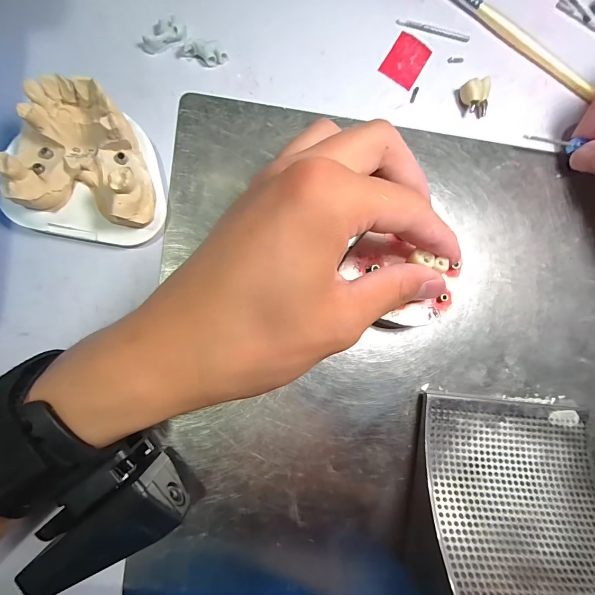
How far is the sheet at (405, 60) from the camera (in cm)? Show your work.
Endpoints: (419, 39), (393, 81)
Real size ≈ 2.8 cm
Apparent size = √((419 - 393)² + (81 - 39)²) = 49 px
Focal length ≈ 340 px
Distance from the camera = focal length · real size / apparent size = 340 · 2.8 / 49 = 19.4 cm
